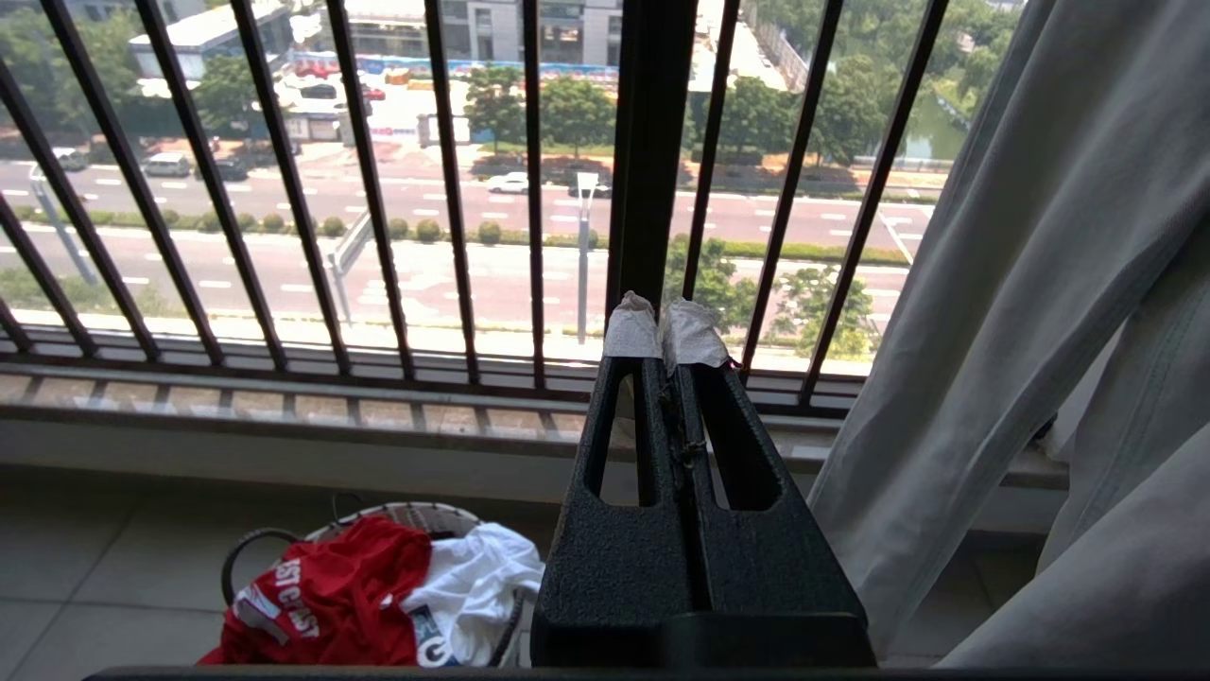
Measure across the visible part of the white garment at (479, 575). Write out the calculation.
True size: about 15.5 cm
Edges: (440, 630), (512, 531)
Apparent size = sqrt((512 - 440)^2 + (630 - 531)^2) = 122 px
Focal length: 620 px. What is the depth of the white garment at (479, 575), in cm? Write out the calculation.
Depth = focal length * true size / apparent size = 620 * 15.5 / 122 = 78.8 cm
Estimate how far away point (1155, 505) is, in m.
0.34
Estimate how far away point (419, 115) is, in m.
0.88
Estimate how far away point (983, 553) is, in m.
1.26
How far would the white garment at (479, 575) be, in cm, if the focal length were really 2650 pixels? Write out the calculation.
Depth = focal length * true size / apparent size = 2650 * 15.5 / 122 = 336.7 cm
